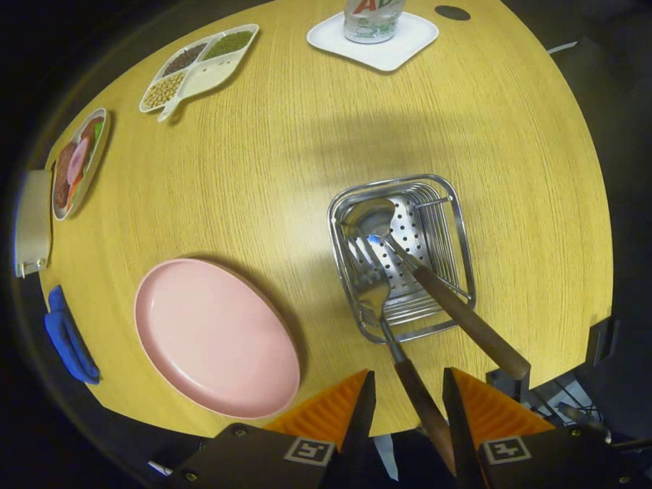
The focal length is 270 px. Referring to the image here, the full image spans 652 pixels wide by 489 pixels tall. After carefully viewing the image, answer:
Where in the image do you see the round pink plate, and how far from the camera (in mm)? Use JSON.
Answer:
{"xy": [211, 336], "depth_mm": 272}

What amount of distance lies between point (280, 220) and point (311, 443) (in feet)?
0.734

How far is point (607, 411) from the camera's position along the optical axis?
1.316 feet

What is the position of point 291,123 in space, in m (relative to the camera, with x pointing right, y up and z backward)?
(-0.046, 0.145, -0.262)

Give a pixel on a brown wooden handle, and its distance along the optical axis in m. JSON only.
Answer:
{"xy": [447, 299], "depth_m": 0.135}

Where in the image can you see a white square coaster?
(387, 55)

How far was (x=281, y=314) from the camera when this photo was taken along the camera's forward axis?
0.266m

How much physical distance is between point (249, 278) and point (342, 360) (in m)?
0.135

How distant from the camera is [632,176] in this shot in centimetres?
17.4

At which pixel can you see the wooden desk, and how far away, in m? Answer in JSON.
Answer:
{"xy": [291, 150], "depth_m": 0.262}

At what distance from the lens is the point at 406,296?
0.246 m

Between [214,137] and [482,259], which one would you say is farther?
[214,137]

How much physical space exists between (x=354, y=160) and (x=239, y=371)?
28.6cm

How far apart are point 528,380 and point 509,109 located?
1.274 ft

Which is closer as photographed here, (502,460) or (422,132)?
(502,460)

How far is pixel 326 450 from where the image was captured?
0.061 meters

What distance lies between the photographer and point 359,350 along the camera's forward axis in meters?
0.256

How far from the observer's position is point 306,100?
26.0 cm

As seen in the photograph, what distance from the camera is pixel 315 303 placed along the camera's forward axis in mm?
261

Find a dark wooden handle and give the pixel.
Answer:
(416, 394)

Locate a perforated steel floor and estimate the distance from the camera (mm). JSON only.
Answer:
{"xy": [408, 228], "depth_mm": 249}

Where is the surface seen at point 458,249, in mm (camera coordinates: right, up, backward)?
(129, -5, -245)
